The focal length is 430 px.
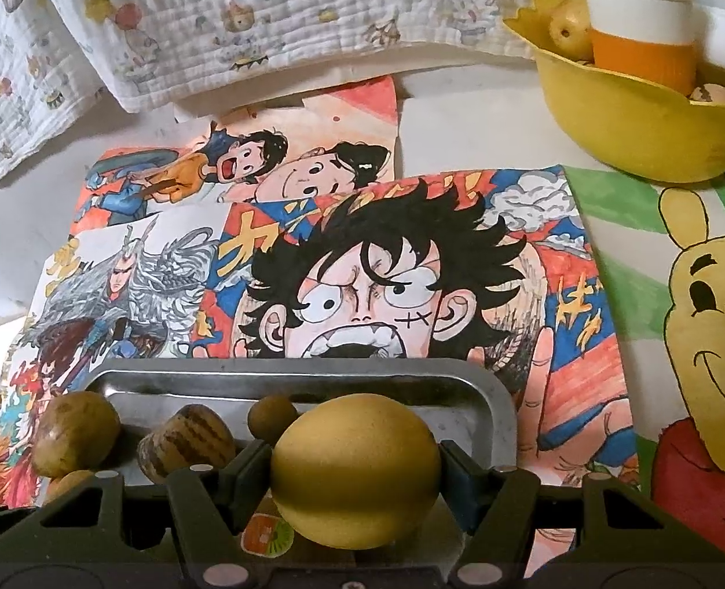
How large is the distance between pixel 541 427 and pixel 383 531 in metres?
0.104

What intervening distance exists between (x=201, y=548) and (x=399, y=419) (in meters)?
0.076

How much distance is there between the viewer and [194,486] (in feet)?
0.255

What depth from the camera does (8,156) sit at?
45.6 cm

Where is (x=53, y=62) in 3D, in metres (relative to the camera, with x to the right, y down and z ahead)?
(-0.332, -0.269, 0.335)

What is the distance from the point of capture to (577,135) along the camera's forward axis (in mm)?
273

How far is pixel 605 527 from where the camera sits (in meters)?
0.060

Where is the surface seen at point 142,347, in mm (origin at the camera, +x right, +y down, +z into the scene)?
(-168, 37, 299)

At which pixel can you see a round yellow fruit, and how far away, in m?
(355,468), 0.112 m

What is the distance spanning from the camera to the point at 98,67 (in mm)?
320

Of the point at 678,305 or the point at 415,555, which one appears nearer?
the point at 415,555

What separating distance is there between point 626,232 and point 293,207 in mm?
248

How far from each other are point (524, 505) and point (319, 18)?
1.298 feet

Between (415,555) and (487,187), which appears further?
(487,187)

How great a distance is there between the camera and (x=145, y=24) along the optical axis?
0.303m

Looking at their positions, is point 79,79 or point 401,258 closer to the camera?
point 401,258

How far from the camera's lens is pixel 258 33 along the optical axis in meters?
0.342

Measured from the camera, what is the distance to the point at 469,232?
27.5 cm
